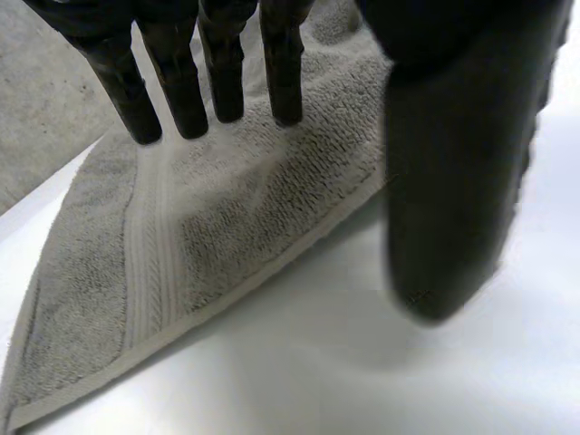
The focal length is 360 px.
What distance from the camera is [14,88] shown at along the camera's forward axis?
532 mm

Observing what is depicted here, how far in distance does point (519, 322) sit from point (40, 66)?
700mm

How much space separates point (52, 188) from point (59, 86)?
18.2 cm

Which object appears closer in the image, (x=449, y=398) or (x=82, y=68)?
(x=449, y=398)

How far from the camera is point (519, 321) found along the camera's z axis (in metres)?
0.13

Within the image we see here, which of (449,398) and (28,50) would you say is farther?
(28,50)

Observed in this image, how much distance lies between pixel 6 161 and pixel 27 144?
0.129 feet

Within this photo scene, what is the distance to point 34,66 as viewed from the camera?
55.1 centimetres

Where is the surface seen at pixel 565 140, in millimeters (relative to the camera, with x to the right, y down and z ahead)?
(129, -38, 166)

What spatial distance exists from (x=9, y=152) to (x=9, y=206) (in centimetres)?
8.0

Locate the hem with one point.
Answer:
(244,288)

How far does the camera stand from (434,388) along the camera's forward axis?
0.13m

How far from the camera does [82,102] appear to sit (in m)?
0.60

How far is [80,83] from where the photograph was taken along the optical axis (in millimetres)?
602

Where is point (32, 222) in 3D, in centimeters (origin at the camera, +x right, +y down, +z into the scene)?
(-32.2, 0.2, 43.9)

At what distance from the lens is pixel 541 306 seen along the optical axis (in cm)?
13.4

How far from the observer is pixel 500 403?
12.2 cm
